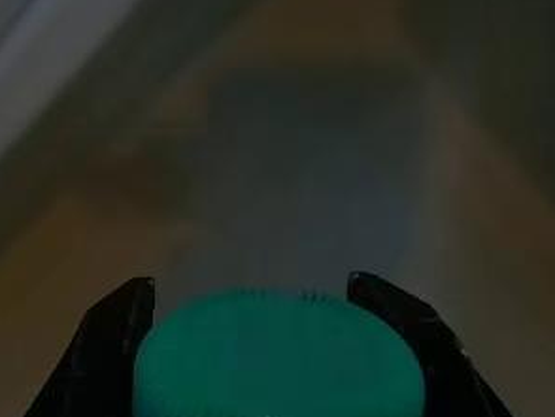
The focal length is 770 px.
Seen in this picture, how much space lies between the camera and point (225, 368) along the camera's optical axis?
7.4cm

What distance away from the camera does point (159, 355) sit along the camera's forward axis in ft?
0.245

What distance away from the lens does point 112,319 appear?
3.47 inches

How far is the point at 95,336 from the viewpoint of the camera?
8.4 cm

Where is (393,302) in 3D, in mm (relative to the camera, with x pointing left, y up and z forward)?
(-16, -13, 110)

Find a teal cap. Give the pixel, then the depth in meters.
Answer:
(274, 416), 0.066 meters

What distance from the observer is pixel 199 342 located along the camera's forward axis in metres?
0.077

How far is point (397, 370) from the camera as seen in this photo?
0.078m

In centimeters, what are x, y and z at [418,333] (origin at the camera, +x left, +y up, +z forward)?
(-1.9, -1.7, 10.8)

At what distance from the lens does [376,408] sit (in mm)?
71

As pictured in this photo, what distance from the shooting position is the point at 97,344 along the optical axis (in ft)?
0.273
